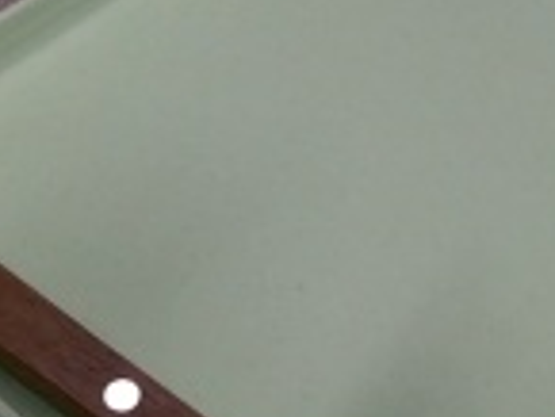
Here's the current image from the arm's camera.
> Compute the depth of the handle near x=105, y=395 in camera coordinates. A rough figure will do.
Approx. 15 cm.
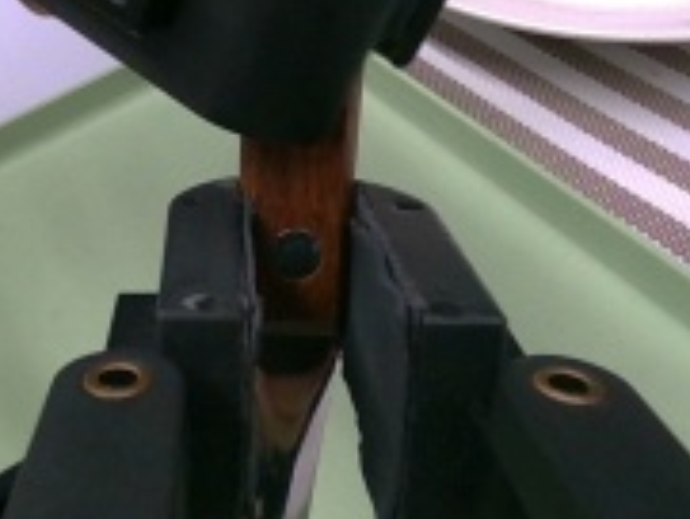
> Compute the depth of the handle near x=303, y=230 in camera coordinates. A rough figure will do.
Approx. 9 cm.
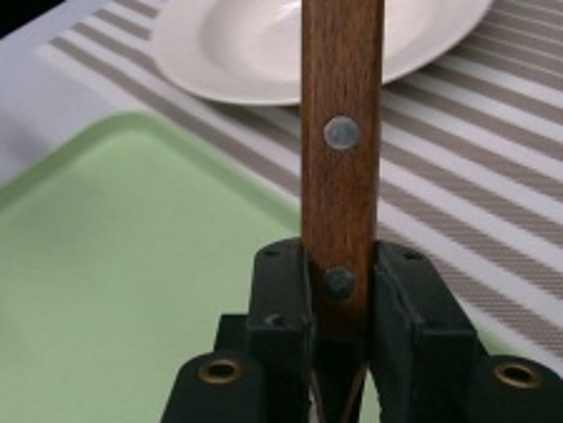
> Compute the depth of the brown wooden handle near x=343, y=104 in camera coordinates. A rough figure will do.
Approx. 8 cm.
